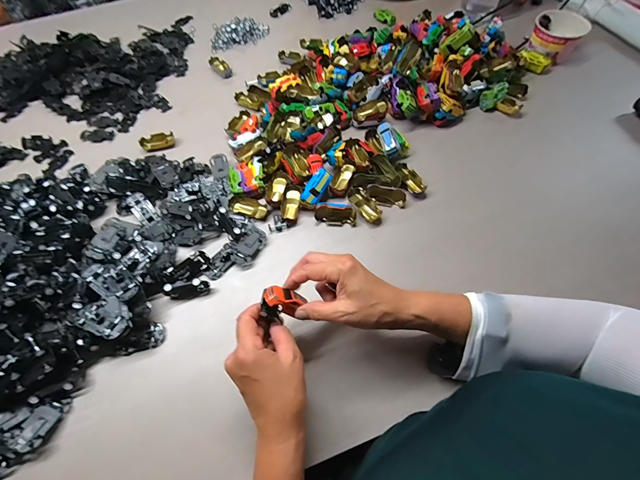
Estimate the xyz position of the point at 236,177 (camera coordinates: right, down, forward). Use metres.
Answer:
(-0.143, -0.105, 0.516)

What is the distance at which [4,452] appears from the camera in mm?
334

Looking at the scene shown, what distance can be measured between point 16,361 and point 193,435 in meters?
0.226

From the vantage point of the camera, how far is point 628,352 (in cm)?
30.5

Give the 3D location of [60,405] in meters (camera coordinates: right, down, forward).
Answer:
(-0.324, 0.207, 0.364)

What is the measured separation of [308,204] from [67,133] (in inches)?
20.77

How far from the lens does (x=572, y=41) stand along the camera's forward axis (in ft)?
2.005

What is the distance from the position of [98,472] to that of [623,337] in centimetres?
58.9

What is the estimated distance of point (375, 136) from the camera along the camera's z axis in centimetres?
57.6

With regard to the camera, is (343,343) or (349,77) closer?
(343,343)

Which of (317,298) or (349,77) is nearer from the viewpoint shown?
(317,298)

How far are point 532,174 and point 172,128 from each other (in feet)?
2.441

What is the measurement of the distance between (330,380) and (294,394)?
115 mm

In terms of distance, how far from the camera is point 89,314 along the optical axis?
0.372 meters

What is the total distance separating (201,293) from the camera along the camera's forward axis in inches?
17.38

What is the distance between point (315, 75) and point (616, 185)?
0.624 metres

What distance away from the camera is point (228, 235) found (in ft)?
1.599

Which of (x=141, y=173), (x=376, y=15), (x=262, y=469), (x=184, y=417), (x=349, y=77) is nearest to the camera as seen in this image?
(x=262, y=469)

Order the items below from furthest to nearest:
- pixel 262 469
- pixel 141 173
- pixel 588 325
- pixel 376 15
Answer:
pixel 376 15 > pixel 141 173 > pixel 588 325 > pixel 262 469

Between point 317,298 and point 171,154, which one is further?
point 171,154

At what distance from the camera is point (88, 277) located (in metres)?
0.406

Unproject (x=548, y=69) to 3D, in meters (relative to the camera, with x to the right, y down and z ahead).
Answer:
(0.455, -0.340, 0.647)

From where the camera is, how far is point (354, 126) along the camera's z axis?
606 millimetres
